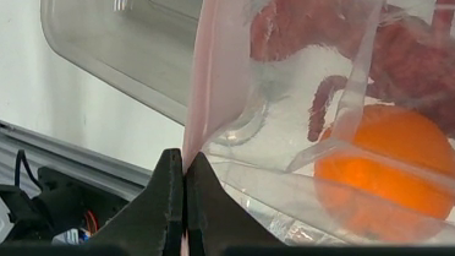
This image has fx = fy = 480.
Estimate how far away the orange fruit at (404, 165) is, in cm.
26.6
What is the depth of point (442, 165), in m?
0.25
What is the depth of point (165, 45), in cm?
52.6
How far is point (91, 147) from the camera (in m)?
0.67
